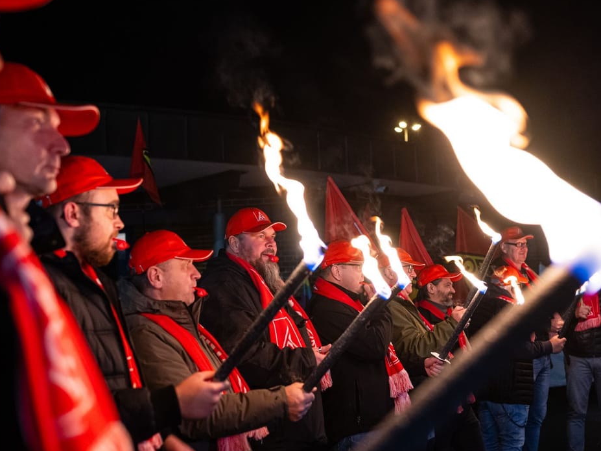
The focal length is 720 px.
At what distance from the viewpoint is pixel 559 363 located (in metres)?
13.3

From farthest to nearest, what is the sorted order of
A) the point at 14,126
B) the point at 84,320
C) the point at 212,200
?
the point at 212,200 → the point at 84,320 → the point at 14,126

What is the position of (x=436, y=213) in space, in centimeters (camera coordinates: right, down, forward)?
(456, -41, 2401)

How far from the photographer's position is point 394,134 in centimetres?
2117

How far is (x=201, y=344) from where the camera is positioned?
4075 mm

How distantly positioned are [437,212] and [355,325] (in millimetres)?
21762

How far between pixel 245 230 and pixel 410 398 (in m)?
2.35

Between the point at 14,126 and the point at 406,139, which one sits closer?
the point at 14,126

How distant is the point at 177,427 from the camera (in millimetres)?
3537

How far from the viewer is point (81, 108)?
2437mm

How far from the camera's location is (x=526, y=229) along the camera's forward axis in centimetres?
2452

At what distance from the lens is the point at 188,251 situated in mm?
4419

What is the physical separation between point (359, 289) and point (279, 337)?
5.08ft

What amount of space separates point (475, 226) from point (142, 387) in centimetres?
1160

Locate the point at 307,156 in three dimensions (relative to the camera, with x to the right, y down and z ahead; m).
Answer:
(0.19, -1.80, 18.60)

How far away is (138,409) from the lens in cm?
266

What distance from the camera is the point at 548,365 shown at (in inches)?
322

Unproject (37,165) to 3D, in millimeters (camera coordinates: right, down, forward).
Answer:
(-779, -177, 2141)

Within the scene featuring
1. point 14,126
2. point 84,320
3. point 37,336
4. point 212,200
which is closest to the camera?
point 37,336

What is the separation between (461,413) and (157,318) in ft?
12.1

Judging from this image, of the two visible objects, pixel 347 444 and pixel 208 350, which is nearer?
pixel 208 350

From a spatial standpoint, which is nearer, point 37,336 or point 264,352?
point 37,336

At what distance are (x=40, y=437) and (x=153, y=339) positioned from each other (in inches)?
112
